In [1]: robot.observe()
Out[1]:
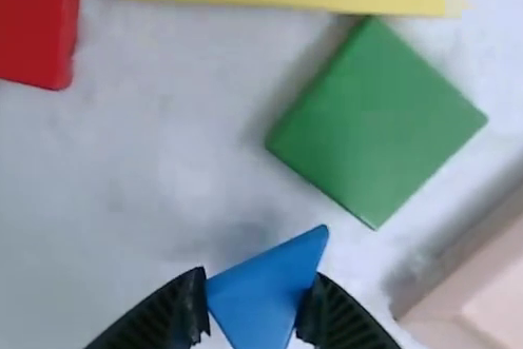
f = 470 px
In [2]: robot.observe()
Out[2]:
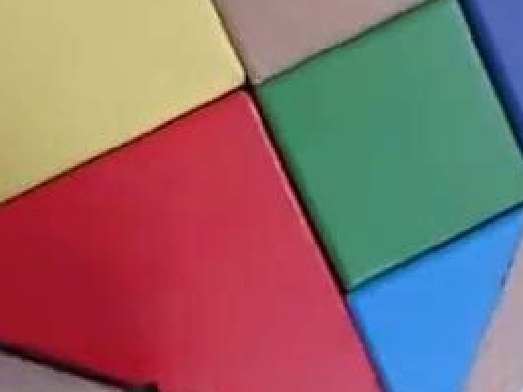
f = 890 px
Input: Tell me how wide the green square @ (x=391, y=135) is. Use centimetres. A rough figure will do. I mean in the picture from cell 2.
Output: 4
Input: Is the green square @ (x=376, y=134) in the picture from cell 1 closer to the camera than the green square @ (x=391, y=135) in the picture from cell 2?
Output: Yes
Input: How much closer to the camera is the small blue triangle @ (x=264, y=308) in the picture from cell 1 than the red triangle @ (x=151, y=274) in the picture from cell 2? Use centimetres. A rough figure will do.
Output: 3
